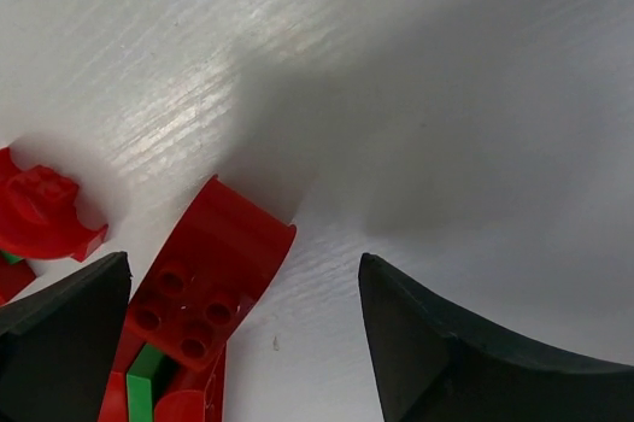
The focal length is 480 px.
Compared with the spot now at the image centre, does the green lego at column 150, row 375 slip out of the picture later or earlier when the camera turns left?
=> Later.
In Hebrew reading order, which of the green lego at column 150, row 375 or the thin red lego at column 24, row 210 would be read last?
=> The thin red lego.
